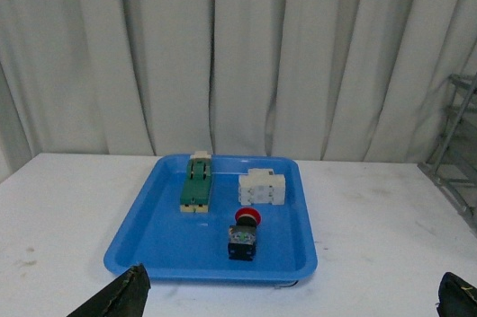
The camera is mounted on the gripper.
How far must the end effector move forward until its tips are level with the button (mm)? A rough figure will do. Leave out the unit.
307
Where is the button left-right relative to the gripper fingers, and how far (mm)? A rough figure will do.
left 24
